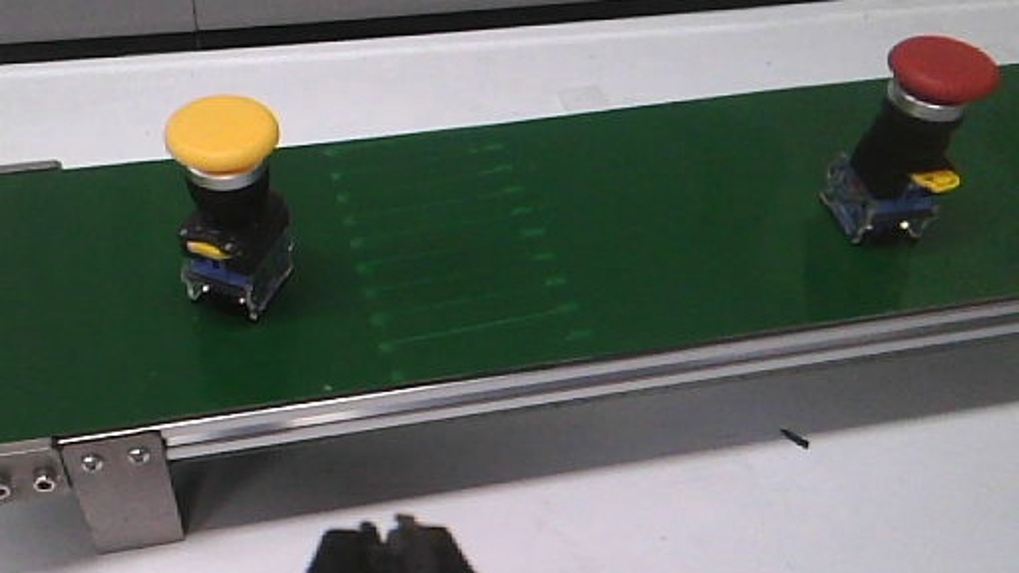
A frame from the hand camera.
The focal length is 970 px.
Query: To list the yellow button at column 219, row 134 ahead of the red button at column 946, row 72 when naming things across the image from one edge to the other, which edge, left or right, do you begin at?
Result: left
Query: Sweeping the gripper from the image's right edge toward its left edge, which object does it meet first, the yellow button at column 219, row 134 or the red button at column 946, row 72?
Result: the red button
